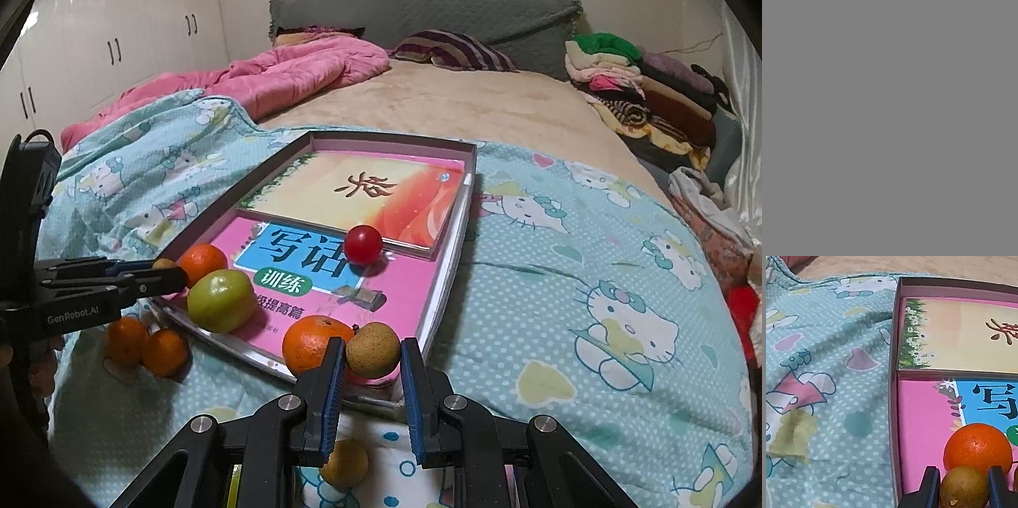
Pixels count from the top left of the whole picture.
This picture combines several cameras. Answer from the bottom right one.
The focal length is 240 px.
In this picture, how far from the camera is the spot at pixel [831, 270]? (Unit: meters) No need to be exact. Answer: 0.43 m
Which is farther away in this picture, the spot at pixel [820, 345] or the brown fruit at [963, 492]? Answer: the spot at pixel [820, 345]
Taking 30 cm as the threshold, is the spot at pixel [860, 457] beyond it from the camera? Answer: nope
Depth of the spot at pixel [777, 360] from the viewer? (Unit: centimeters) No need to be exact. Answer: 23 cm
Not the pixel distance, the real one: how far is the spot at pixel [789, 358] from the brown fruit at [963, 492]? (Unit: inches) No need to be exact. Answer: 7 in
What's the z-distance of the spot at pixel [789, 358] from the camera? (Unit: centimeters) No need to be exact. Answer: 20 cm
